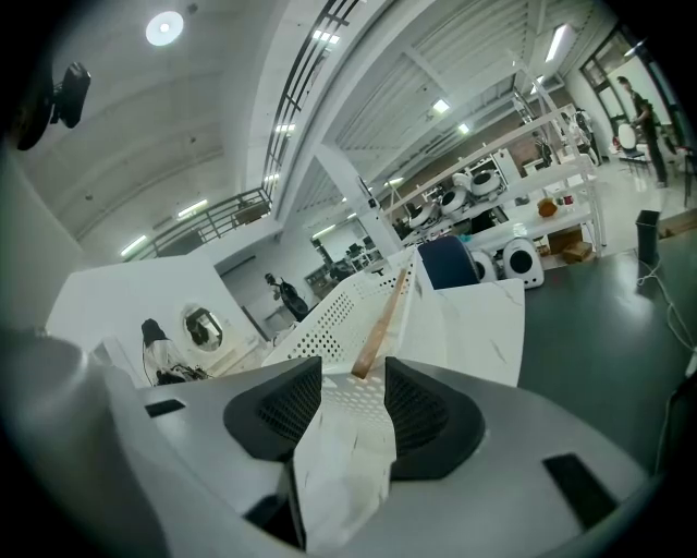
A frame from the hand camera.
Please report the distance between the lens and the point at [312, 257]. Answer in cm. Just the number.
Answer:
504
Please report the distance between the lens and the point at [255, 289]. Answer in cm. Just the number.
Answer:
406
Please report the distance between the lens and the point at [377, 136]. Answer in cm. Just the number.
Answer:
253
Please report the distance between the lens and the point at [229, 198]. Answer in cm. Just the number.
Answer:
328
Please report the distance between the lens and the point at [482, 251]. Answer in cm. Just the number.
Answer:
124
